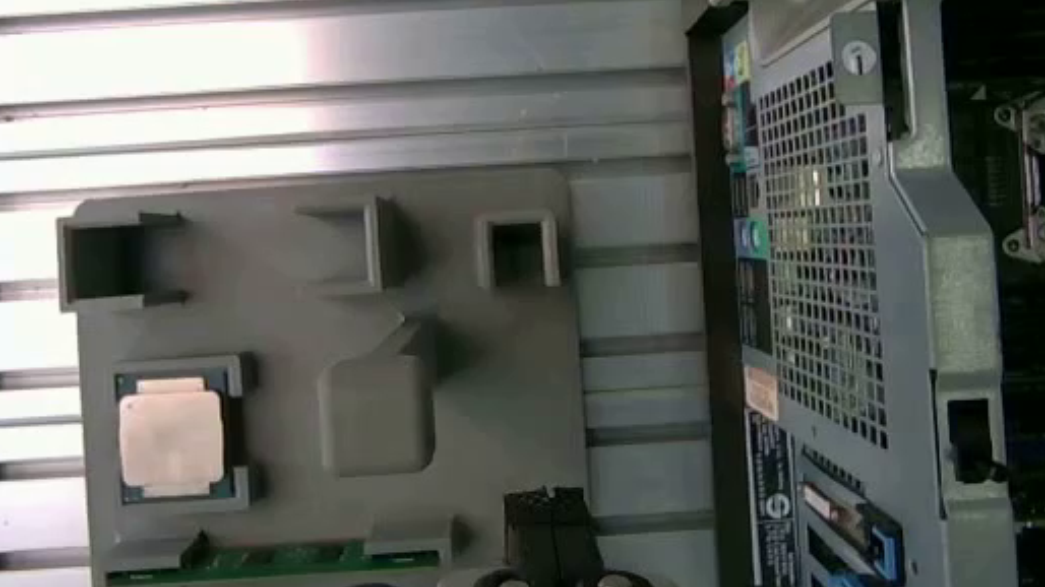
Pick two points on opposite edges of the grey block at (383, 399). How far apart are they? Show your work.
Real size ~ 3.0 cm
Endpoints: (318, 399), (432, 399)
Apparent size = 432 - 318 = 114 px
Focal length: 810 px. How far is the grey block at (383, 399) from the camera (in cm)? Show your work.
Depth = focal length * real size / apparent size = 810 * 3.0 / 114 = 21.3 cm
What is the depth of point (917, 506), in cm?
20.0
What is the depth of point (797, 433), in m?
0.28
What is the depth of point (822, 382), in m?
0.26
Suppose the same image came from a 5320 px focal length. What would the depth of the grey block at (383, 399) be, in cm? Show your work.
Depth = focal length * real size / apparent size = 5320 * 3.0 / 114 = 140.0 cm
